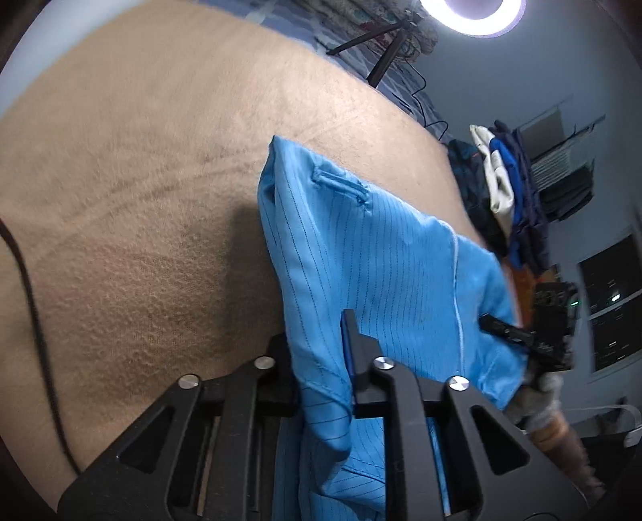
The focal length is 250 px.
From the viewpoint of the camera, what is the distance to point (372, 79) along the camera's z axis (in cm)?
38.0

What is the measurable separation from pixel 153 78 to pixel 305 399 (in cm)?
21.7

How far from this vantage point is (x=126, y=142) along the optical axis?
95 millimetres

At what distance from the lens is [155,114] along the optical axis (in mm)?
110

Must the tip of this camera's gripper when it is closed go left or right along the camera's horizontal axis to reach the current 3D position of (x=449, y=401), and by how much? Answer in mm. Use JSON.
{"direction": "right", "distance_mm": 39}

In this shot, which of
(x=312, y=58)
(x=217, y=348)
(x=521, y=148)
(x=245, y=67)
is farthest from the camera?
(x=521, y=148)

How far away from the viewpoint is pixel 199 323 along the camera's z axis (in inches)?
3.77

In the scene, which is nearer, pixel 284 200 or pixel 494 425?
pixel 494 425

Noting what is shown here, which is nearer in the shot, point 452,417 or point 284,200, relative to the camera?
point 452,417

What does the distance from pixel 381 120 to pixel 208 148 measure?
288 mm

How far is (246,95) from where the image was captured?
166 mm

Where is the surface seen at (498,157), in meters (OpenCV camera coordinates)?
(0.367, -0.203, 0.387)

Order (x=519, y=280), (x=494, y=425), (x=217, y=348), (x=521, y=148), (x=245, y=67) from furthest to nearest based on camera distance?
1. (x=519, y=280)
2. (x=521, y=148)
3. (x=245, y=67)
4. (x=217, y=348)
5. (x=494, y=425)

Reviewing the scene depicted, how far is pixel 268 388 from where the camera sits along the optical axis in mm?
71

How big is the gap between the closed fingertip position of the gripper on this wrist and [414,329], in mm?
70

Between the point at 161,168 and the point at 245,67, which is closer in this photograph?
the point at 161,168

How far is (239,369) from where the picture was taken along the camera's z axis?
0.245 feet

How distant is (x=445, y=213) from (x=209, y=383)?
0.371 m

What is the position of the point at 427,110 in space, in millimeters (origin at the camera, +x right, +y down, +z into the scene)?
(400, -546, 758)

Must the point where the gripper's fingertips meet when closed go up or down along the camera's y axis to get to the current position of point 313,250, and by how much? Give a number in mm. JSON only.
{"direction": "up", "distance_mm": 37}

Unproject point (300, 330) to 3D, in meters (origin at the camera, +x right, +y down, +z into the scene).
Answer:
(-0.007, 0.026, 0.084)

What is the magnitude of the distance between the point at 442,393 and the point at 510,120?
7.516 feet

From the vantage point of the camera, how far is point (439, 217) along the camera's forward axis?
0.320 meters

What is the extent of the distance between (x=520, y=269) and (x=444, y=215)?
31.4cm

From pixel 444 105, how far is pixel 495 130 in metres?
1.274

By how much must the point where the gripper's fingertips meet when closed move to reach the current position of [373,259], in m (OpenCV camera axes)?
(0.031, -0.032, 0.014)

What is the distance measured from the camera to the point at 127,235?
0.279ft
